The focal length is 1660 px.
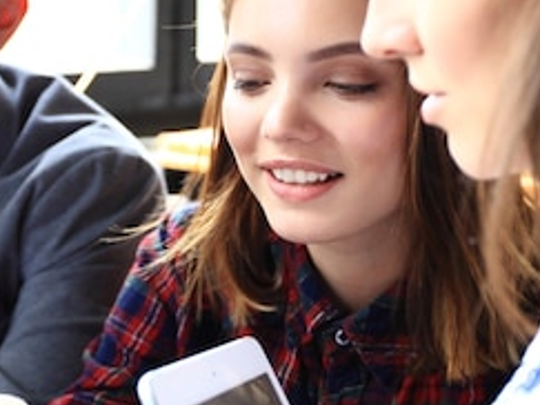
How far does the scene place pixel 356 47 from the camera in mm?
1250

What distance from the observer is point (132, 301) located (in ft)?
4.56

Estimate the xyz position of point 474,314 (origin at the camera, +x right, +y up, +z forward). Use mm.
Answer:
(157, -86, 1286)

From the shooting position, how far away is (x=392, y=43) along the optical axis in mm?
829

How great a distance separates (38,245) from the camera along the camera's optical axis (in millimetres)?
1608

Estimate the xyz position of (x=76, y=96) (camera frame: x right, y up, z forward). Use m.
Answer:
(-0.21, 0.11, 1.78)

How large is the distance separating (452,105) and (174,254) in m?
0.61

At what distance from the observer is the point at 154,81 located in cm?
297

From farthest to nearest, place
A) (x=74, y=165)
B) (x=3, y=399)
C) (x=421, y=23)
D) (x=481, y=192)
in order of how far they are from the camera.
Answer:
1. (x=74, y=165)
2. (x=3, y=399)
3. (x=481, y=192)
4. (x=421, y=23)

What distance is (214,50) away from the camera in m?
3.24

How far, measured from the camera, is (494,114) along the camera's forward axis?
0.78 meters

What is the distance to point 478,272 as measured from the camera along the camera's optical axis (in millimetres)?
1295

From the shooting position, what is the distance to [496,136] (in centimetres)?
77

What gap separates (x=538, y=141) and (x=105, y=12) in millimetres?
2259

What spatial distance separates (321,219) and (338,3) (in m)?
0.16

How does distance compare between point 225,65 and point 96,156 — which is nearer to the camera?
point 225,65

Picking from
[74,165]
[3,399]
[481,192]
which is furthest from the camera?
[74,165]

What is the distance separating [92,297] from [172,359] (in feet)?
0.75

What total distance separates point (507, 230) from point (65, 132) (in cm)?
88

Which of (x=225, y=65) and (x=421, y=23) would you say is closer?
(x=421, y=23)

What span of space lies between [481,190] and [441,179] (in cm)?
30

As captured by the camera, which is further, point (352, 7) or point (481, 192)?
point (352, 7)

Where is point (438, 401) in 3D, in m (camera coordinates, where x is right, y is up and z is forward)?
(0.13, -0.15, 1.30)
